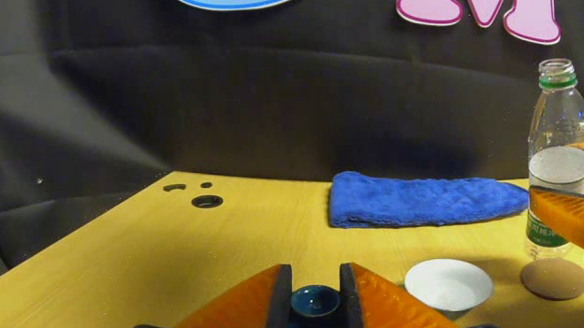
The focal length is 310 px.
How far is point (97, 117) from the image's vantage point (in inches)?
20.26

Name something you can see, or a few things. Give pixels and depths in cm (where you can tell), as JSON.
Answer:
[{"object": "bottle", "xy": [559, 161], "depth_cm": 15.2}, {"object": "coaster", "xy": [554, 278]}]

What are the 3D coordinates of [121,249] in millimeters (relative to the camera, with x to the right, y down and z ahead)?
(-217, 130, 322)

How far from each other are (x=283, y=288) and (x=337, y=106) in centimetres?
39.6

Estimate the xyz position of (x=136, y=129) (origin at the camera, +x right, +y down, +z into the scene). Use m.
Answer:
(-0.319, -0.070, 0.543)

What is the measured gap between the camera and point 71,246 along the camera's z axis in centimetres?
30.0

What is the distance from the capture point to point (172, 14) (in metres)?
0.397

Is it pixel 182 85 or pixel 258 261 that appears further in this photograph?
pixel 182 85

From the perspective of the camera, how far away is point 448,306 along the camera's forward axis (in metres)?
0.183

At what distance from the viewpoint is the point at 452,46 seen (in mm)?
389

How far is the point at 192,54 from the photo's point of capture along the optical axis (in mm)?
440

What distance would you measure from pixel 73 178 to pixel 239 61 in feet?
1.646

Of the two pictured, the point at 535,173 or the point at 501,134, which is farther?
the point at 501,134

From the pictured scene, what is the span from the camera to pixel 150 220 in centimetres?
41.1

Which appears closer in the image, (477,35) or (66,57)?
(477,35)

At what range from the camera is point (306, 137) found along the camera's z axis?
518 mm

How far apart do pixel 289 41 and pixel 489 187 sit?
443 mm

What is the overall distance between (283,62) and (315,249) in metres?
0.317
